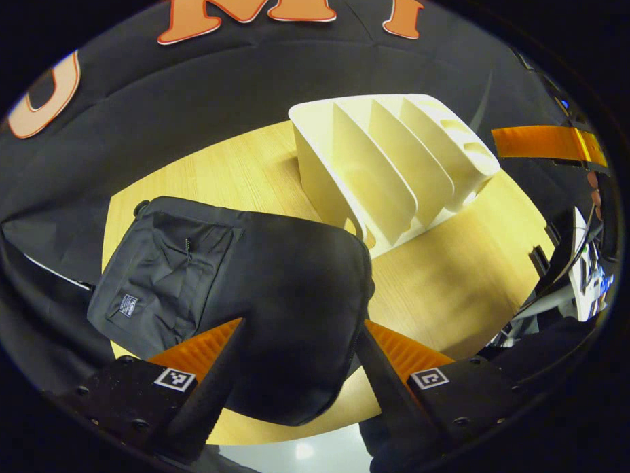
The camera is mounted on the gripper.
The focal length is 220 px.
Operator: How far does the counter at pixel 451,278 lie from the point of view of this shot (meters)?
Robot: 0.340
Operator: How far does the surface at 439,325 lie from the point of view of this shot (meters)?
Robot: 0.301
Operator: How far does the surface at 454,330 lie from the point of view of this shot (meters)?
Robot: 0.294
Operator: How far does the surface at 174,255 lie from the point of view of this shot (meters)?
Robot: 0.291
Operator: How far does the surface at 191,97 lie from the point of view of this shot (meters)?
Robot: 0.323
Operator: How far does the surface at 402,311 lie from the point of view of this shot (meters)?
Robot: 0.315
